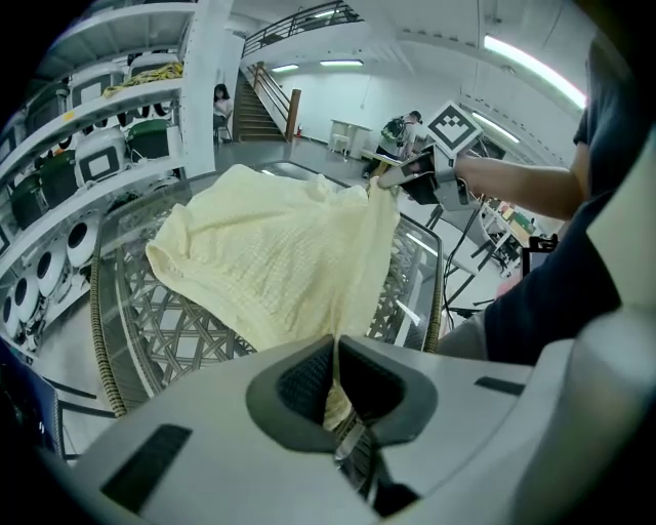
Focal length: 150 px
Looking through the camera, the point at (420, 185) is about 0.238 m away.
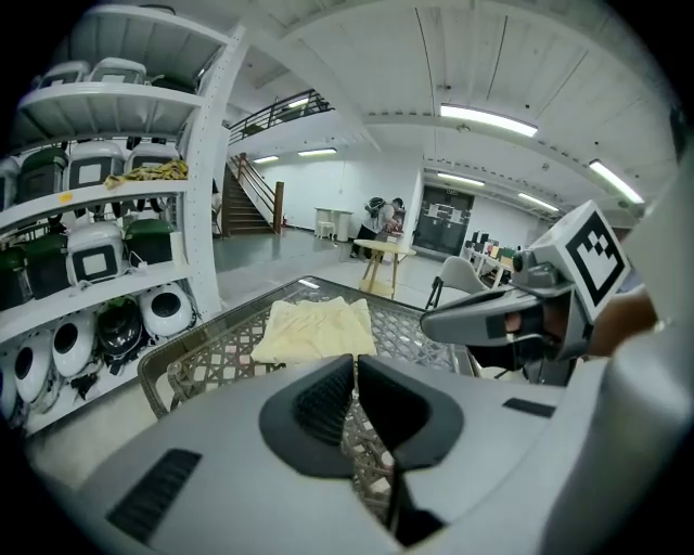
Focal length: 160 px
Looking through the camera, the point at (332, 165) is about 4.064 m away.
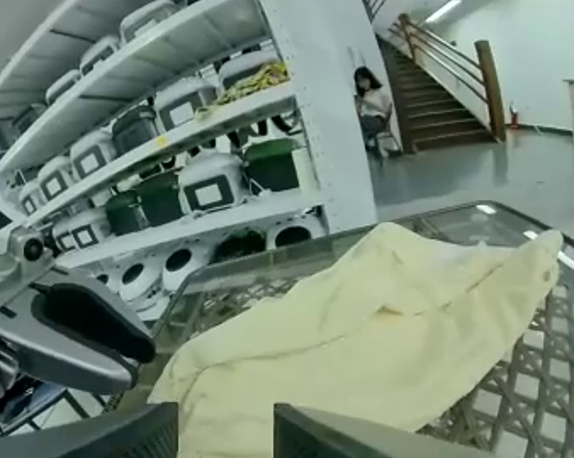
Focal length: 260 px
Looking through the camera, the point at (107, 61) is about 0.874 m away.
